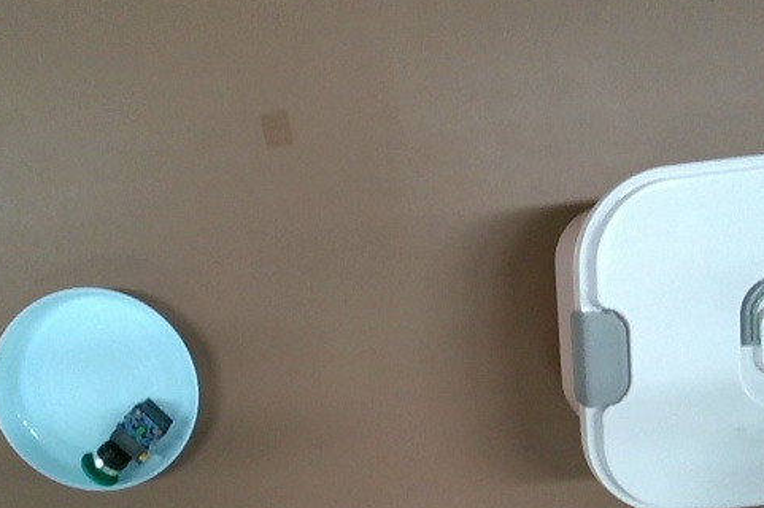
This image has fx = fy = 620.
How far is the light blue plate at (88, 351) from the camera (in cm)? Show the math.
True size ≈ 18.8 cm
Edges: (19, 314), (169, 464)
Size in the image = √((169 - 19)² + (464 - 314)²) = 212 px
Distance from the camera = focal length × true size / size in the image = 620 × 18.8 / 212 = 55.0 cm
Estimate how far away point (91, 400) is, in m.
0.562
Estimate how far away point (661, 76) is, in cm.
52.6
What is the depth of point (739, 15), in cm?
51.9
